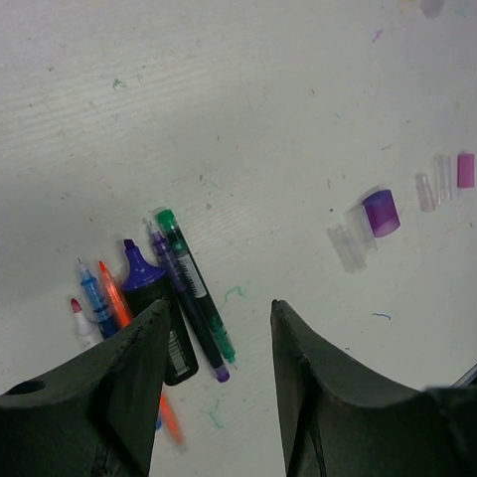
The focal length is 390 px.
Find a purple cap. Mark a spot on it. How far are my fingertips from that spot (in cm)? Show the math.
Where the fingertips would meet: at (226, 305), depth ≈ 14.8 cm
Purple cap: at (379, 206), depth ≈ 30.1 cm
Forward = object depth - fingertip depth = 30.1 - 14.8 = 15.3 cm
Right of the fingertips ≈ 11.0 cm
Down from the fingertips ≈ -5.2 cm
Distance = √(forward² + right² + down²) = √(15.3² + 11.0² + (-5.2)²) = 19.5 cm
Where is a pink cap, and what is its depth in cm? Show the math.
Location: (465, 159)
Edges: (466, 153), (466, 187)
Apparent size = 187 - 153 = 34 px
Real size ≈ 3.1 cm
Depth = focal length · real size / apparent size = 390 · 3.1 / 34 = 35.6 cm
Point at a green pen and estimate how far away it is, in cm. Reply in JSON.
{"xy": [165, 218], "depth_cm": 23.0}
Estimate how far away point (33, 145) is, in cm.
19.6
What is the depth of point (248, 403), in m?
0.29
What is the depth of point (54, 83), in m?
0.20
